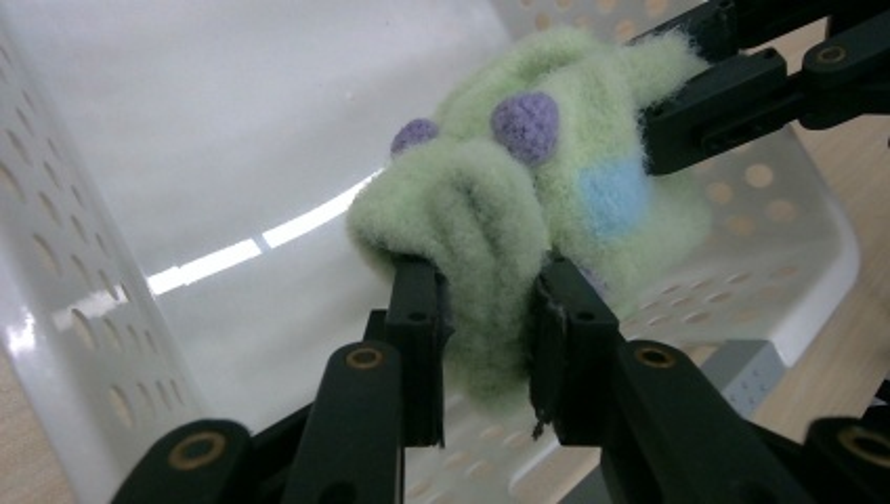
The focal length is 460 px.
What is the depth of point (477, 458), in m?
0.145
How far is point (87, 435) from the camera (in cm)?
6.8
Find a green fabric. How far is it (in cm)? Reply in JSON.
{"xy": [456, 206], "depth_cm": 8.9}
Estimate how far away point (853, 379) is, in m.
0.266
